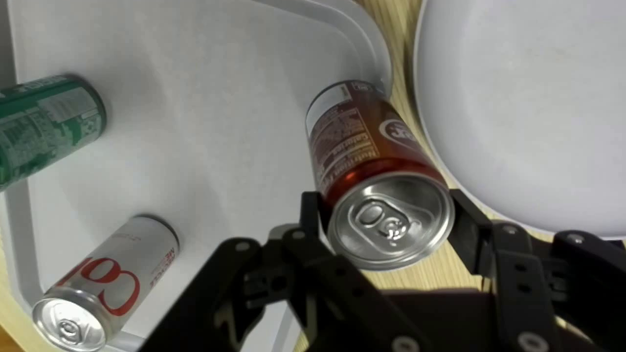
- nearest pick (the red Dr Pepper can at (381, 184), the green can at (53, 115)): The red Dr Pepper can.
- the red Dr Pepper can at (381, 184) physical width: 4.9 cm.
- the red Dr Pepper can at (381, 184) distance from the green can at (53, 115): 22.7 cm.
